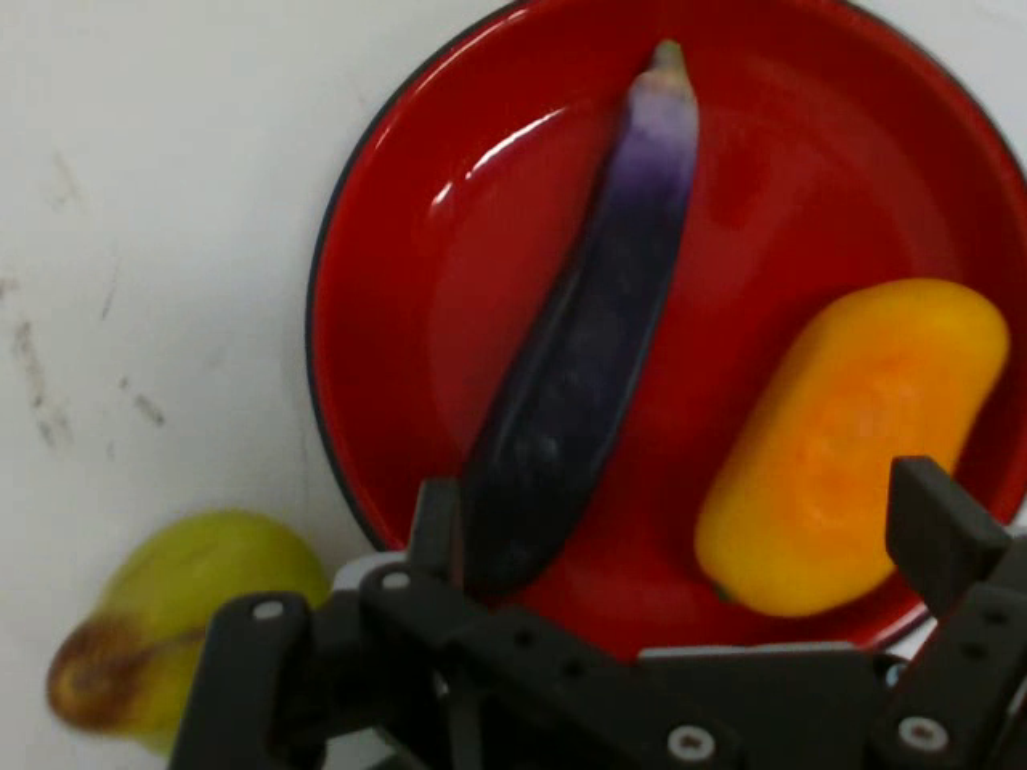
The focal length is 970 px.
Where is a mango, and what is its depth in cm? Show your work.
Location: (851, 441)
Edges: (753, 610), (945, 281)
Apparent size = √((945 - 753)² + (610 - 281)²) = 381 px
Real size ≈ 11.5 cm
Distance from the camera = focal length × real size / apparent size = 970 × 11.5 / 381 = 29.3 cm
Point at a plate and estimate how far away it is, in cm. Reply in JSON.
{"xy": [400, 321], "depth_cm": 34.3}
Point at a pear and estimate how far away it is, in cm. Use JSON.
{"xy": [175, 618], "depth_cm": 27.5}
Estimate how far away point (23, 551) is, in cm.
34.6
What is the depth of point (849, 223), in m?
0.337
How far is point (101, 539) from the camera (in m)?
0.345
